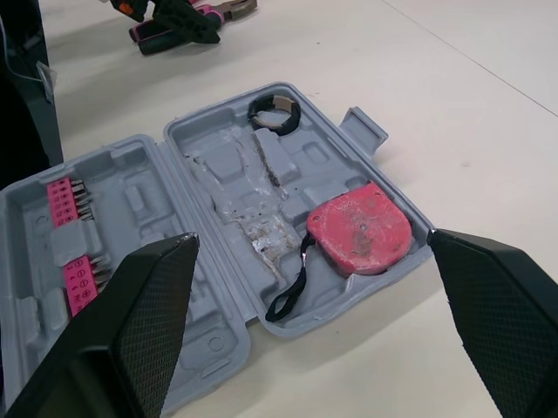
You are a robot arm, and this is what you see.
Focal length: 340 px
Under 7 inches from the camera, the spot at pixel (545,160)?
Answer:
No.
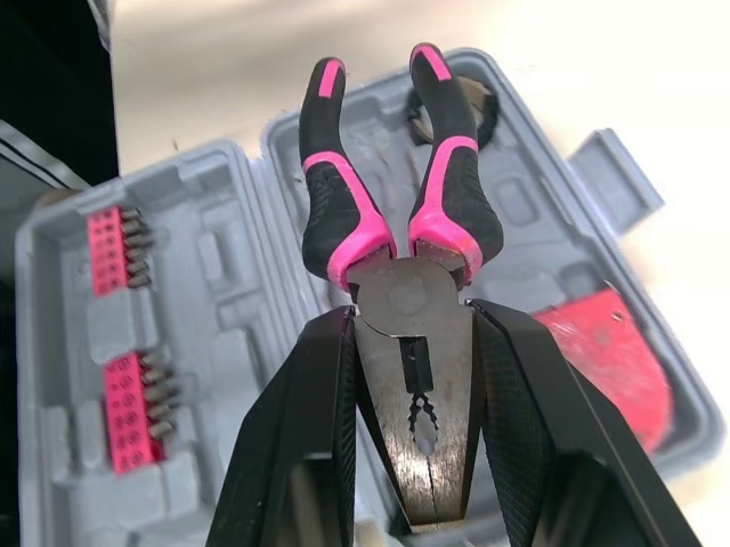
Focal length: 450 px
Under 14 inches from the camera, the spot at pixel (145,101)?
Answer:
Yes.
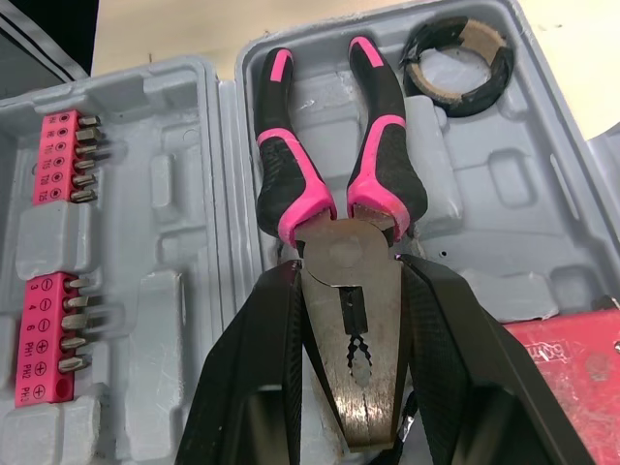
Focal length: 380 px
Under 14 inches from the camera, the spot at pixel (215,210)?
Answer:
Yes.
